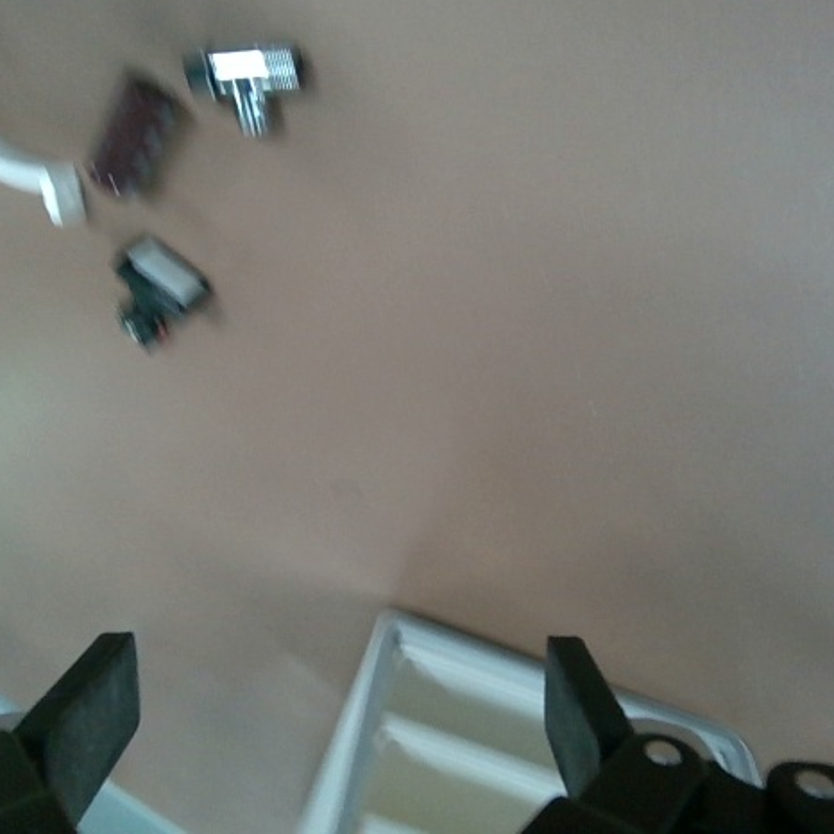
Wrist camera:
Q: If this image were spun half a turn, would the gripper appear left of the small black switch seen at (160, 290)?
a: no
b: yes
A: b: yes
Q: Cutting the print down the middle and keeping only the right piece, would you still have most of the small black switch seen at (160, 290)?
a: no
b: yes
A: a: no
